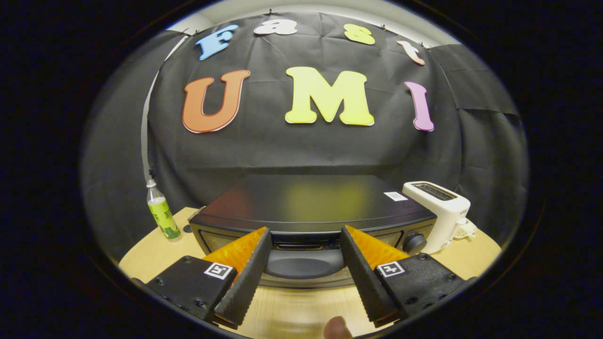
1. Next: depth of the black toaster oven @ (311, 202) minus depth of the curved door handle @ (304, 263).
9.2 centimetres
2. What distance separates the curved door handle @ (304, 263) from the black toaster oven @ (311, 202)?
10.4 centimetres
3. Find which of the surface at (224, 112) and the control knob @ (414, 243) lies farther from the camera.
the surface at (224, 112)
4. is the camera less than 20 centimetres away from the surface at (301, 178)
no
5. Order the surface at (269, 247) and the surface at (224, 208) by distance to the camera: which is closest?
the surface at (269, 247)
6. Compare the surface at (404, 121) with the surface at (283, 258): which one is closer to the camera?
the surface at (283, 258)
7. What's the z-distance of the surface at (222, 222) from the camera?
14.7 centimetres
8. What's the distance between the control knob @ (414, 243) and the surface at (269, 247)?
17.9 centimetres
